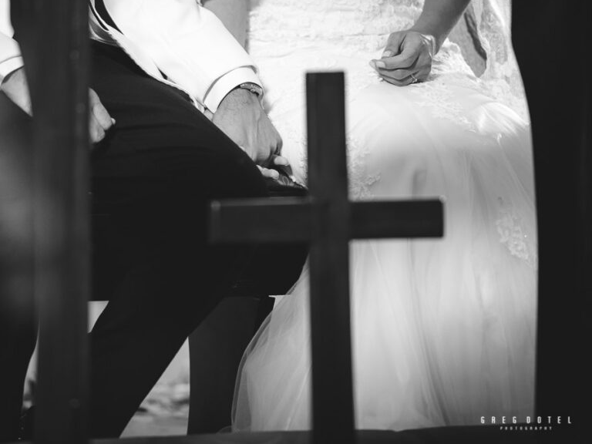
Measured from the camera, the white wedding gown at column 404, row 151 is 1.761 m away.
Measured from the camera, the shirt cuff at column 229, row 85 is 1.859 m away.
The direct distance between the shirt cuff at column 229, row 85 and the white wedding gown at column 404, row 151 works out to 0.285 m.
